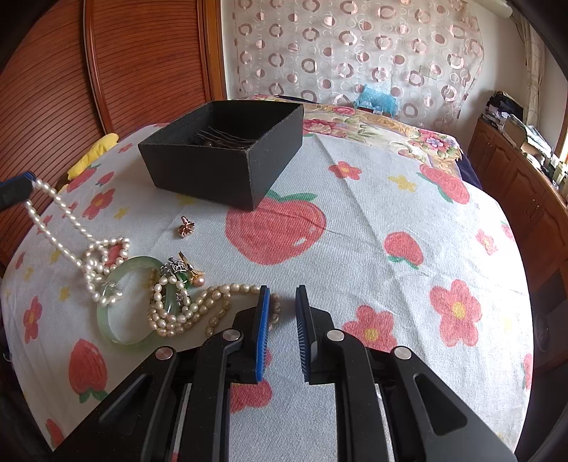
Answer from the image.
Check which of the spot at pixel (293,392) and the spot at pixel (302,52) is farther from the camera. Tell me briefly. The spot at pixel (302,52), I'd say.
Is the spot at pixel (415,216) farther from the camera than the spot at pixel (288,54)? No
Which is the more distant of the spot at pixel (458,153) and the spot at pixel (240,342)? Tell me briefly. I'd go with the spot at pixel (458,153).
